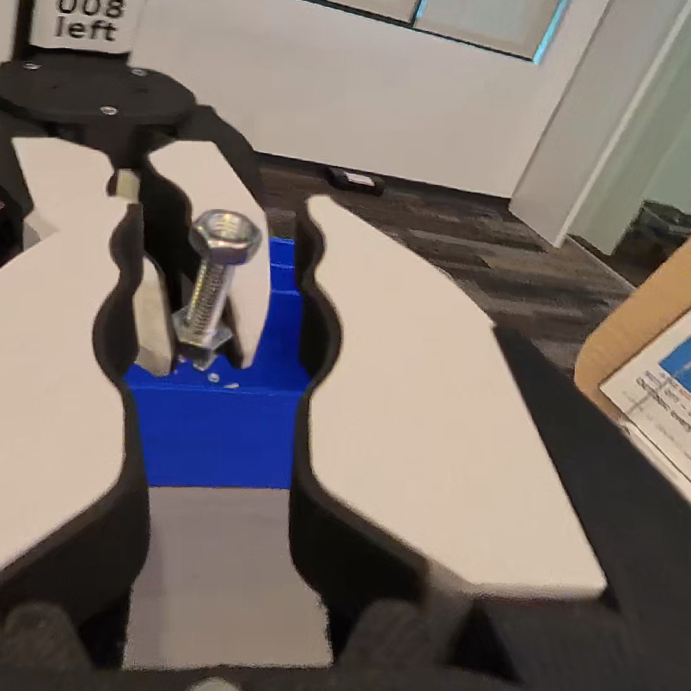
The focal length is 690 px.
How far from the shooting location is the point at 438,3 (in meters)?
3.076

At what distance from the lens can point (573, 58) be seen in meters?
3.432

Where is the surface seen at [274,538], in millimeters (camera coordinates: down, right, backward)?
(125, -53, -493)

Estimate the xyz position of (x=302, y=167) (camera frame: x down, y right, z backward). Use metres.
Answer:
(-0.887, -0.223, -3.288)

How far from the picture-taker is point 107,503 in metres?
0.071

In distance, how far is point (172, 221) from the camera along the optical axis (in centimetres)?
20.0

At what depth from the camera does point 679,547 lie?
0.077 metres

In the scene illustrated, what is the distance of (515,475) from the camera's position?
8.1 centimetres

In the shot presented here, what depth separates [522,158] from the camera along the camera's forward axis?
3698 millimetres

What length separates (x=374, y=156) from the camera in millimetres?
3376

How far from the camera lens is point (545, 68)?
341.7cm
